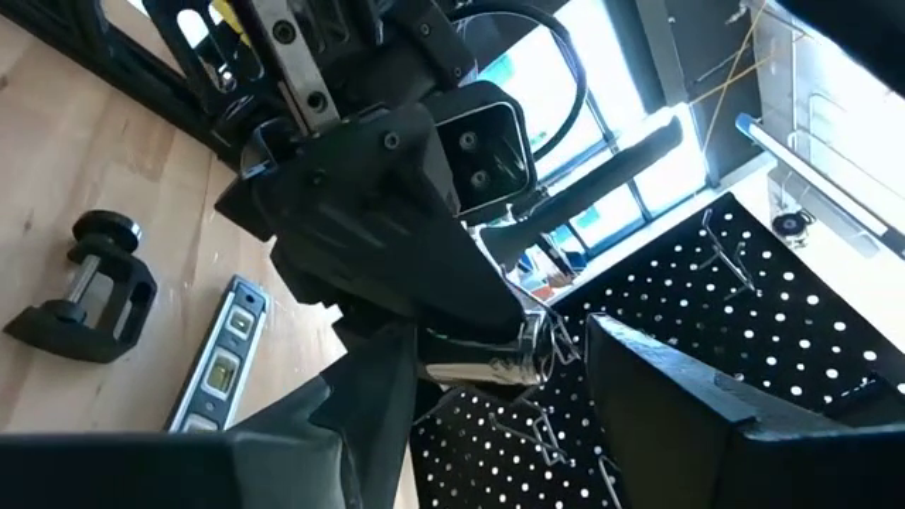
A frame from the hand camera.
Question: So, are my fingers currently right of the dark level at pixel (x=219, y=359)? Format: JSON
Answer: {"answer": true}

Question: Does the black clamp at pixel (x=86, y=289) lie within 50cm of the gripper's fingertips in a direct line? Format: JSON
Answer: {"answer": true}

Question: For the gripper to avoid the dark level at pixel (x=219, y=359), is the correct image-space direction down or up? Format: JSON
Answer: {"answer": "up"}

